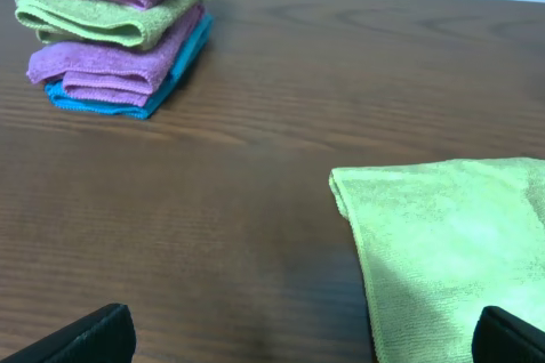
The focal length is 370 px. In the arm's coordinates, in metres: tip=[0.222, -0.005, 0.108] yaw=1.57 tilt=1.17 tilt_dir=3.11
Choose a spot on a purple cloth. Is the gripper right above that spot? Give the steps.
Purple cloth: at (111, 73)
Where the gripper would land: below the picture
Gap right in the picture ≈ -0.151 m
Gap up in the picture ≈ 0.233 m
Picture right, in the arm's axes = (cos(yaw), sin(yaw)) = (cos(1.57), sin(1.57)) = (0.001, 1.000)
Picture up, in the arm's axes = (-sin(yaw), cos(yaw)) = (-1.000, 0.001)
Move = gap right × picture right + gap up × picture up = -0.151 × (0.001, 1.000) + 0.233 × (-1.000, 0.001) = (-0.233, -0.151) m
Goal = tip + move = (0.222, -0.005) + (-0.233, -0.151) = (-0.011, -0.156) m
Length of the move = √((-0.233)² + (-0.151)²) = 0.278 m
Lined up (within 0.02 m)? 0.278 ≥ 0.02, so no
